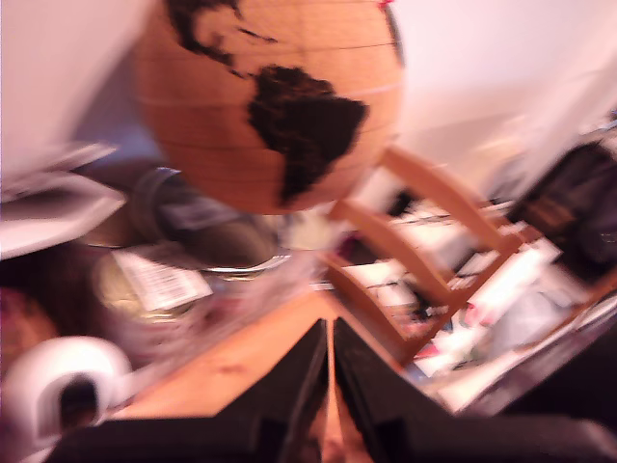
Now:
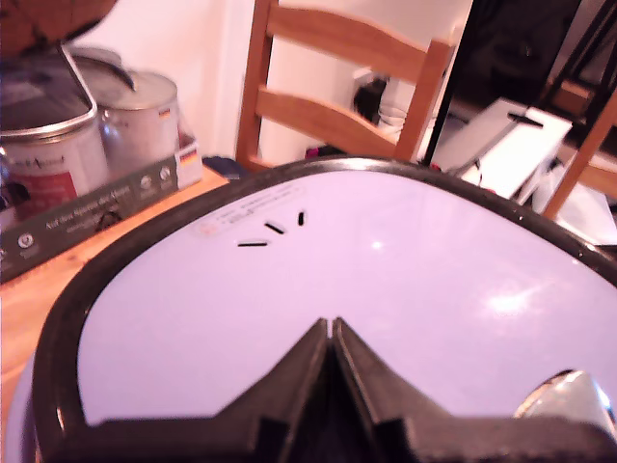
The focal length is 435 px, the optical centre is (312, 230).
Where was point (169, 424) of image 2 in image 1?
on the gripper
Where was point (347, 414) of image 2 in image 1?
on the gripper
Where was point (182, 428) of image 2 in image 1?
on the gripper
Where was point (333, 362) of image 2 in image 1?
on the gripper
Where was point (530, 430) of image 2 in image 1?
on the gripper
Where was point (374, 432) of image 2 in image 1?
on the gripper
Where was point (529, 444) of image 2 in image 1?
on the gripper
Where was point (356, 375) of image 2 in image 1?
on the gripper
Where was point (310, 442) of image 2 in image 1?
on the gripper
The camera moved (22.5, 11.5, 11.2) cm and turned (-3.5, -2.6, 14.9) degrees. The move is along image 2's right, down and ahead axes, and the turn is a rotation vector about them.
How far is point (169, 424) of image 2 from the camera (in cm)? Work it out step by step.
In image 1: it moves with the camera, so can't triangulate
Depth by eye ≈ 5.8 cm
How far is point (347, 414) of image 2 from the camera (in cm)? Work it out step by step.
In image 1: it moves with the camera, so can't triangulate
Depth by eye ≈ 10.3 cm
